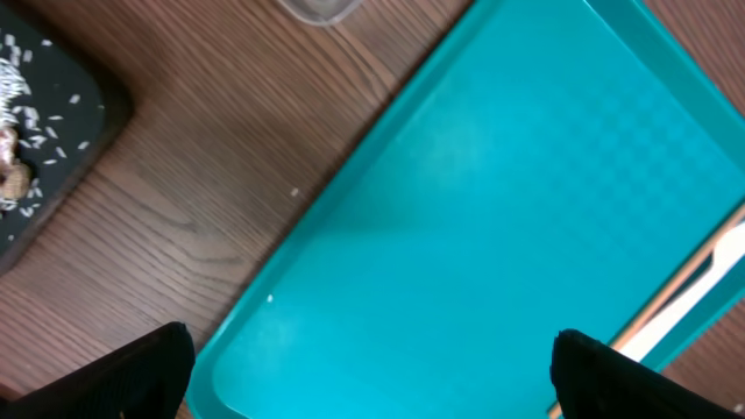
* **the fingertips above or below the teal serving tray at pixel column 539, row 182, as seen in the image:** below
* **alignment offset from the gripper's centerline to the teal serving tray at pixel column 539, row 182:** right: 0.12 m, down: 0.03 m
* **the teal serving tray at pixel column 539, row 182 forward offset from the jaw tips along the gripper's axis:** 0.18 m
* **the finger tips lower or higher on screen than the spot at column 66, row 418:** higher
